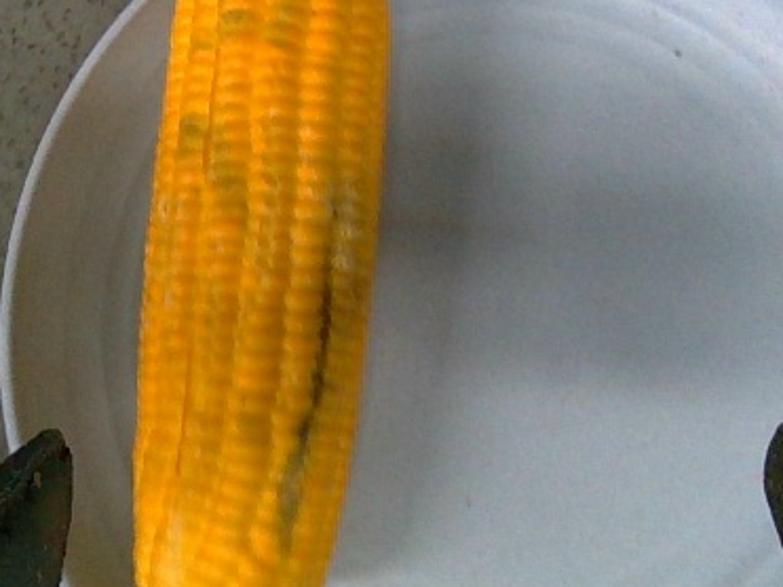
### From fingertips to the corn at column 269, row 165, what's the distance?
7.7 cm.

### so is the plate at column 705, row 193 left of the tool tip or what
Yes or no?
No.

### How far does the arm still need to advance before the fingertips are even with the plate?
10.7 cm.

